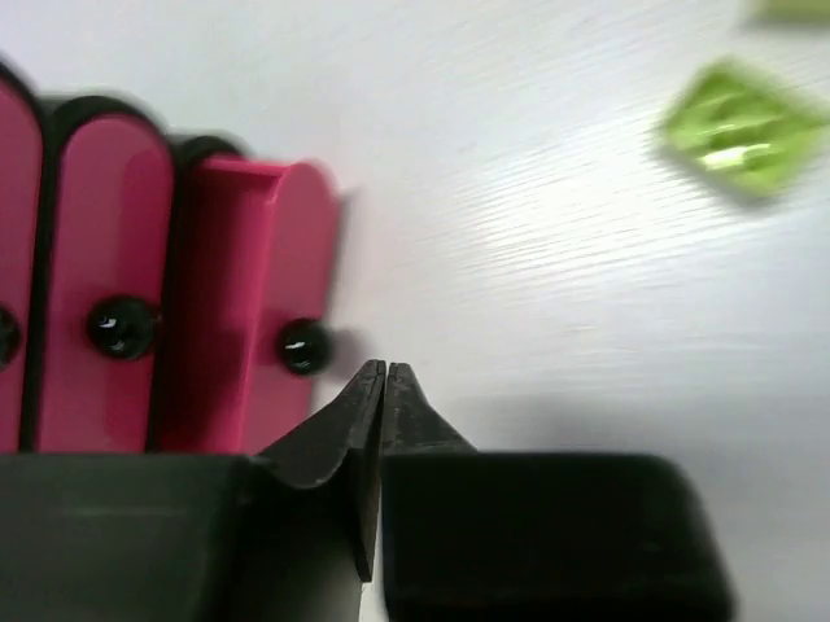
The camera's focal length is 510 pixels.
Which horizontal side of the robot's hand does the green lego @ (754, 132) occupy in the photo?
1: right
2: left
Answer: 1
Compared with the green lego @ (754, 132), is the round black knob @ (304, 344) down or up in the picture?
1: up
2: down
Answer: 2
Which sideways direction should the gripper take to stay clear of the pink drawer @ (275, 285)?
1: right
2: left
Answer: 1
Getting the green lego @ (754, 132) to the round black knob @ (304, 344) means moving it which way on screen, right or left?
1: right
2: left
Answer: 2
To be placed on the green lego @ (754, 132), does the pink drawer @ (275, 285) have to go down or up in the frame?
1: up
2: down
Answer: 1
